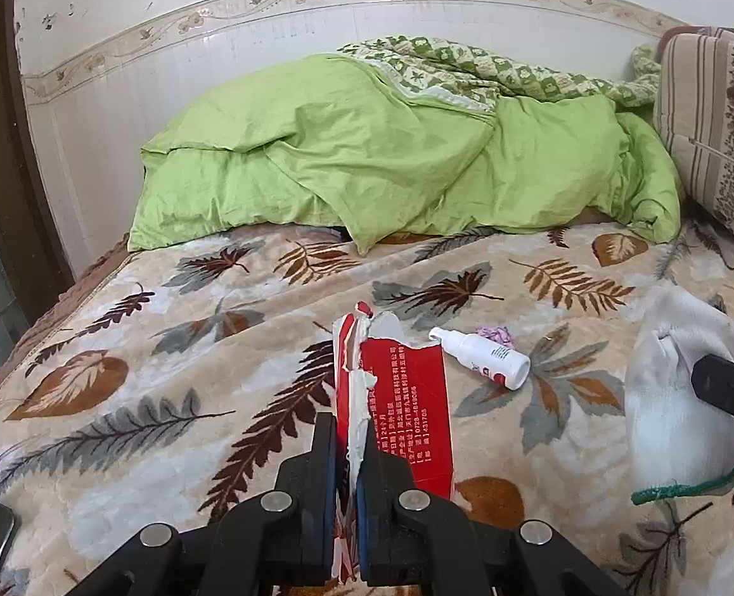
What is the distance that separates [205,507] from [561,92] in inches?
36.27

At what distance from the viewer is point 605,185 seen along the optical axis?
62.9 cm

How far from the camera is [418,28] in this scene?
77.9 cm

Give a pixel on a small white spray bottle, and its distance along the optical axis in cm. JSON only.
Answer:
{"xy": [480, 357], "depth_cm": 31.1}

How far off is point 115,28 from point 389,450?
45.87 inches

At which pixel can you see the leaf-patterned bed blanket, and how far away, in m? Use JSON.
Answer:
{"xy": [125, 344], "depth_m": 0.399}

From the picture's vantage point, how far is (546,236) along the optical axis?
596mm

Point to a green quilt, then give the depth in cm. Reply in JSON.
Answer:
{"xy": [398, 153], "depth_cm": 57.8}

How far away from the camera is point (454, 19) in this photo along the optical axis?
2.524 ft

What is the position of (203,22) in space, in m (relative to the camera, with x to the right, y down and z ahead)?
(-0.389, -0.693, 0.725)

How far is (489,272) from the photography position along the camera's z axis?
0.49 m

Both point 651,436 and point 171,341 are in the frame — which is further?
point 171,341

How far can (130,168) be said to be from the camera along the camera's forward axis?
881 mm

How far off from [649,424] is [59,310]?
29.63 inches

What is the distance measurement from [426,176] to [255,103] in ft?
1.05

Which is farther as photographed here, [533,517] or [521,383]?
[521,383]

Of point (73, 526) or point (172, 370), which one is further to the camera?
point (172, 370)

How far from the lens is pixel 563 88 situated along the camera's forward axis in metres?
0.68

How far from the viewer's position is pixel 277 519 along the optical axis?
0.227 ft

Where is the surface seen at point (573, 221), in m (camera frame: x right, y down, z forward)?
(0.388, -0.148, 0.649)

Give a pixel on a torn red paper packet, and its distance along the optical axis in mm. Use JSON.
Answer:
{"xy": [403, 400], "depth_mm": 142}
